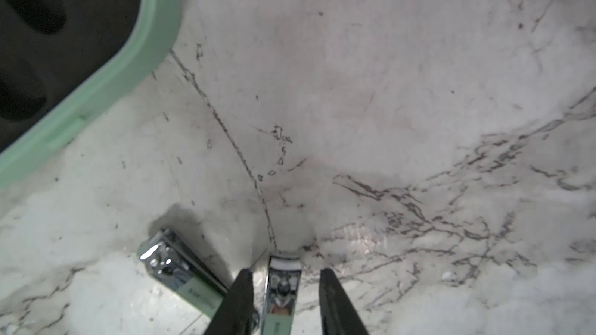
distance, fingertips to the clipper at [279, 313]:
1.1 cm.
